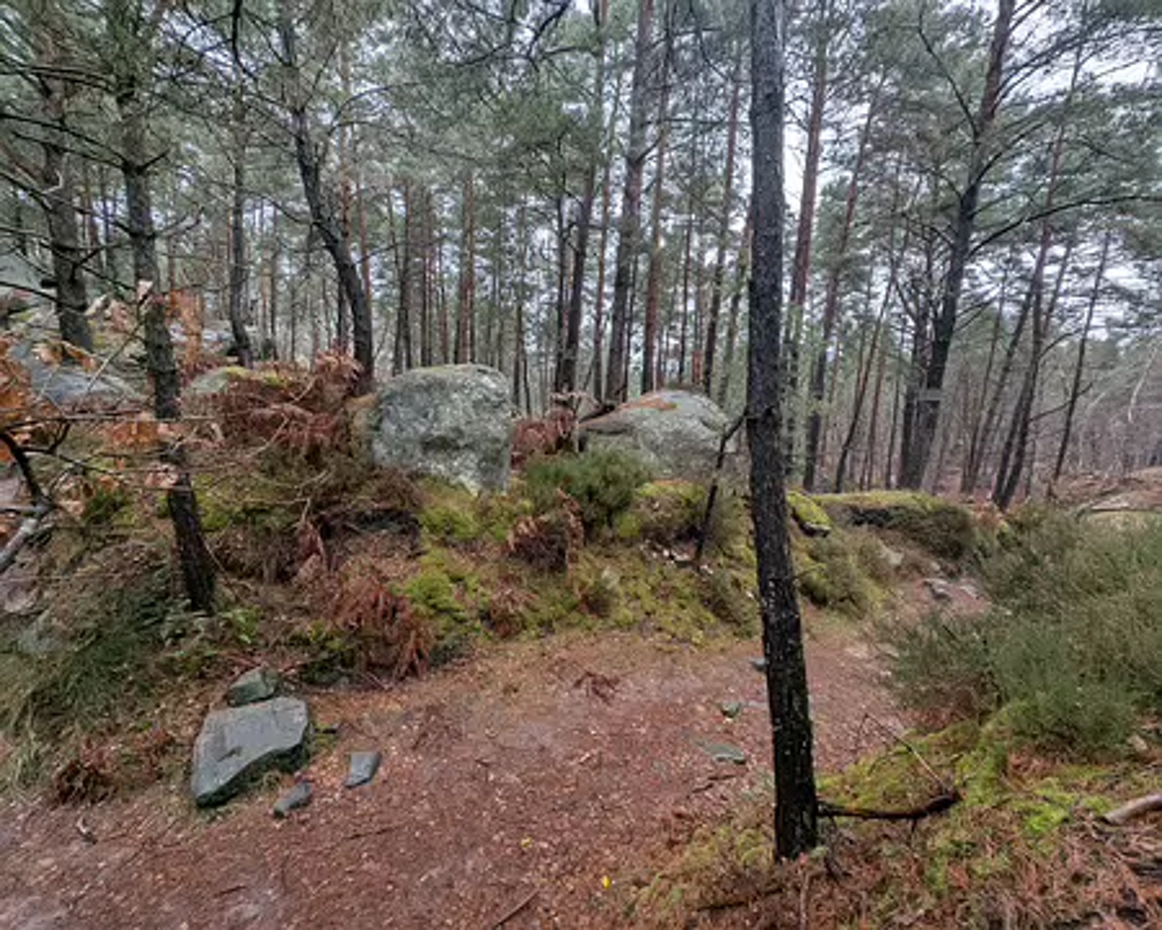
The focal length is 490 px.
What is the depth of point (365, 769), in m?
2.944
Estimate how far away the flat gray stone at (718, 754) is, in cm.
323.8
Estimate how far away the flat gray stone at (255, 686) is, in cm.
325.9
